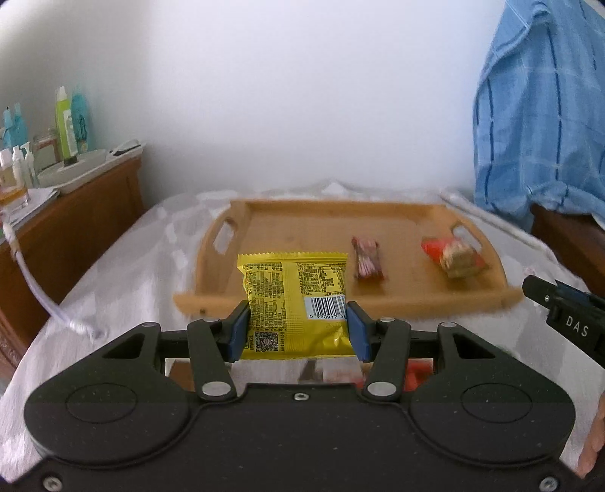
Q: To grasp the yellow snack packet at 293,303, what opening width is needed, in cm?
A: Side to side, the width of the yellow snack packet at 293,303 is about 5.1 centimetres.
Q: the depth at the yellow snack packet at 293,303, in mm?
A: In this image, the depth of the yellow snack packet at 293,303 is roughly 146 millimetres.
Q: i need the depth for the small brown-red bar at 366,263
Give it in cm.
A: The small brown-red bar at 366,263 has a depth from the camera of 30.6 centimetres.
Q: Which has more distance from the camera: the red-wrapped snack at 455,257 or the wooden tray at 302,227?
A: Ranking the wooden tray at 302,227 and the red-wrapped snack at 455,257 by depth, the farther comes out as the wooden tray.
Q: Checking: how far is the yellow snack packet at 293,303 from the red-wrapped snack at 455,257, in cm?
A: Straight-line distance, the yellow snack packet at 293,303 to the red-wrapped snack at 455,257: 21.9 centimetres.
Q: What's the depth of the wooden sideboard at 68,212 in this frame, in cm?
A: From the viewpoint of this photo, the wooden sideboard at 68,212 is 35.0 centimetres away.
